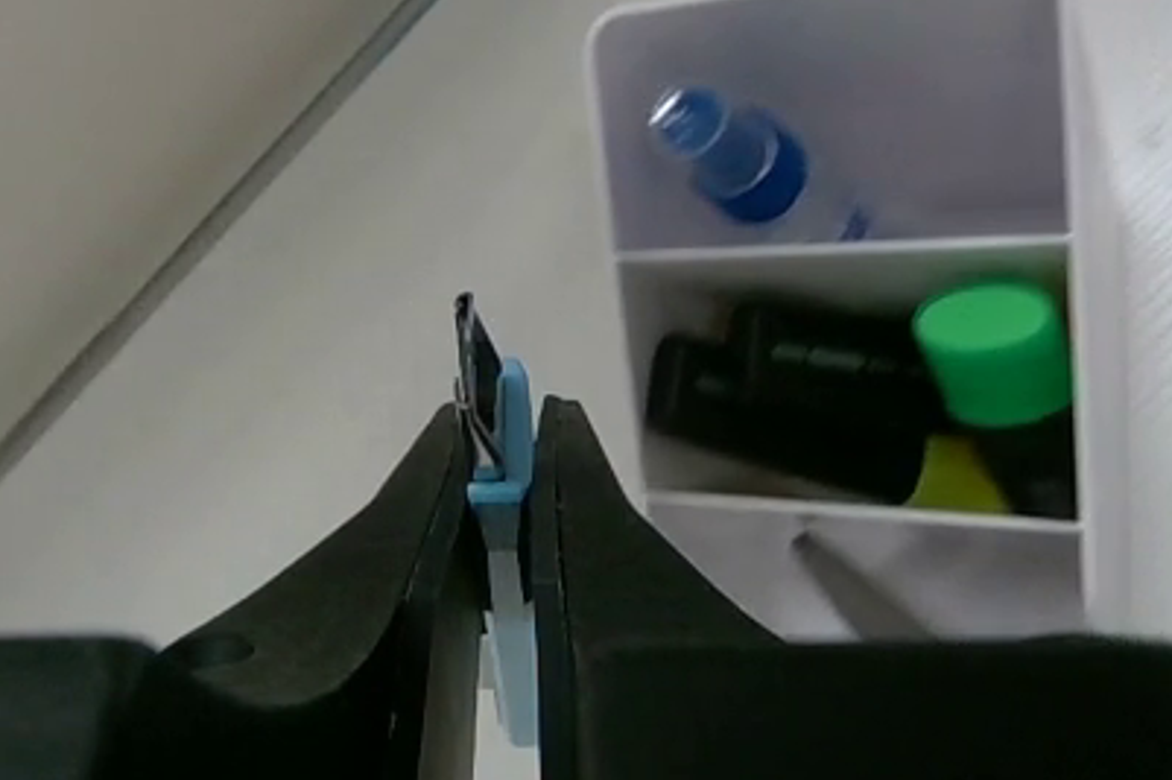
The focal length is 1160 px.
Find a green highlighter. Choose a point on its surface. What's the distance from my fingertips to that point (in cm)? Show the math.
Where the fingertips would meet: pixel (517, 429), depth ≈ 14.9 cm
Green highlighter: pixel (992, 337), depth ≈ 21.4 cm
Forward = object depth - fingertip depth = 21.4 - 14.9 = 6.5 cm
Right of the fingertips ≈ 8.6 cm
Down from the fingertips ≈ -0.8 cm
Straight-line distance = √(forward² + right² + down²) = √(6.5² + 8.6² + (-0.8)²) = 10.8 cm
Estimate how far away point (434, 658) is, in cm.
7.4
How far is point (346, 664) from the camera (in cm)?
6.9
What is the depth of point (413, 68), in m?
0.455
